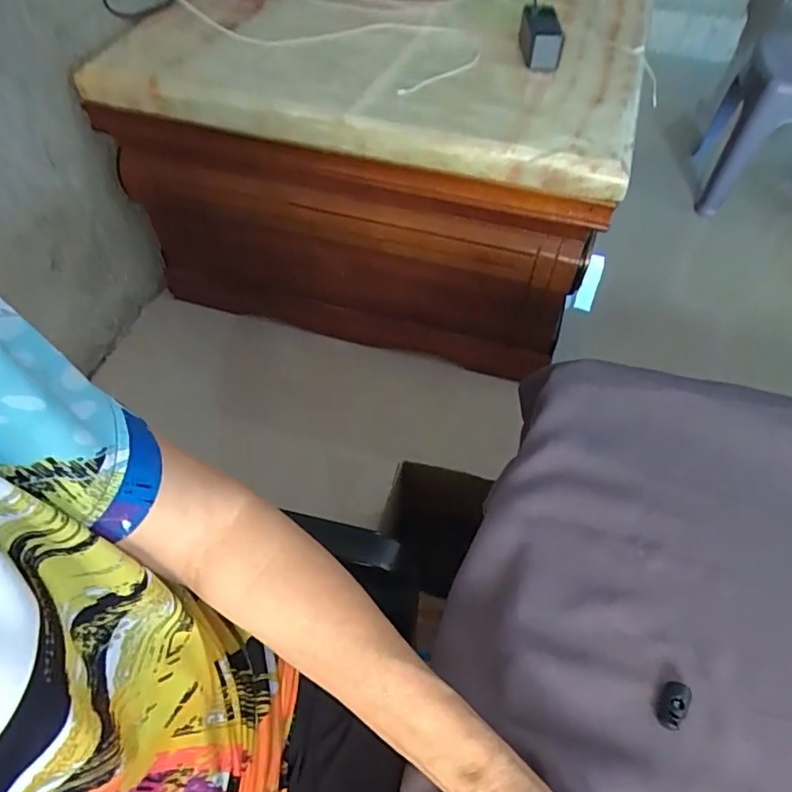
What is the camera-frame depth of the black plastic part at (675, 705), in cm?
33.3
